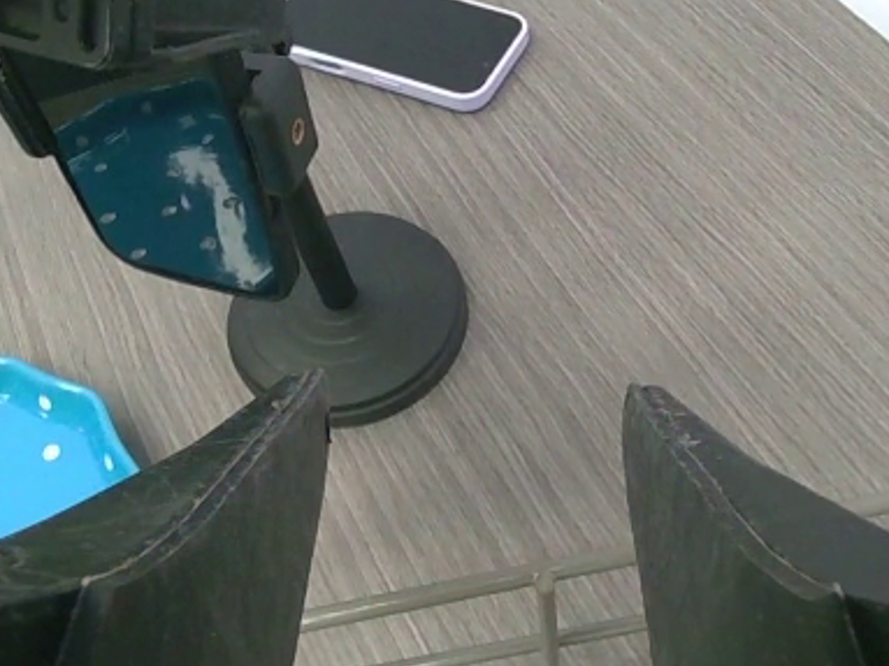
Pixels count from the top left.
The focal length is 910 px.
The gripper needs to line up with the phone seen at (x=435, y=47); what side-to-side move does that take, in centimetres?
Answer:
Left by 2.9 centimetres.
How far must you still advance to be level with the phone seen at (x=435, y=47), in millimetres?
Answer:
About 356 millimetres.
